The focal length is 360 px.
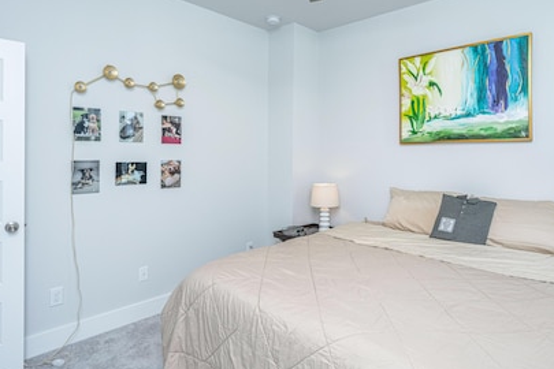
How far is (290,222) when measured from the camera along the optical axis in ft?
11.8

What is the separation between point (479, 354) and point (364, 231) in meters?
1.68

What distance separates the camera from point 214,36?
10.8ft

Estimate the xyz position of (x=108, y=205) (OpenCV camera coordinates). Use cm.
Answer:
(-124, 15, 279)

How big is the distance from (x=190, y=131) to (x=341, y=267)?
1.94 metres

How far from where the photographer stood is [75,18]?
8.39 ft

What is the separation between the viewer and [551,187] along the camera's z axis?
231 cm

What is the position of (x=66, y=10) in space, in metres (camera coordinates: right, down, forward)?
(-1.43, -1.21, 2.52)

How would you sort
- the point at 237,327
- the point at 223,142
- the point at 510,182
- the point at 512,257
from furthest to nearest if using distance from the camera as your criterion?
the point at 223,142, the point at 510,182, the point at 512,257, the point at 237,327

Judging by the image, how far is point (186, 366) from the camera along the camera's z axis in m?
1.84

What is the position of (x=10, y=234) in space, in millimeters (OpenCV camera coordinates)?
(-1546, 283, 2244)

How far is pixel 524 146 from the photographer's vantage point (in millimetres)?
2421

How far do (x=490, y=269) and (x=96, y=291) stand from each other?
2634mm

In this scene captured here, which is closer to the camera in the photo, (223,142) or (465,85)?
(465,85)

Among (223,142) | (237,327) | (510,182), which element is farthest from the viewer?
(223,142)

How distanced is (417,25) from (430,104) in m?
0.72

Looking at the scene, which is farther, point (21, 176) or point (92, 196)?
point (92, 196)

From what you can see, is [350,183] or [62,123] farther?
[350,183]

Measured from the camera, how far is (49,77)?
8.13ft

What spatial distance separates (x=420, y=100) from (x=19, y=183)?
2919 millimetres

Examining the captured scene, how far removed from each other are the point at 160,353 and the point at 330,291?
152 centimetres

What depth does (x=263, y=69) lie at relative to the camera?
3720 millimetres

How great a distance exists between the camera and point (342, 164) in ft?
11.7
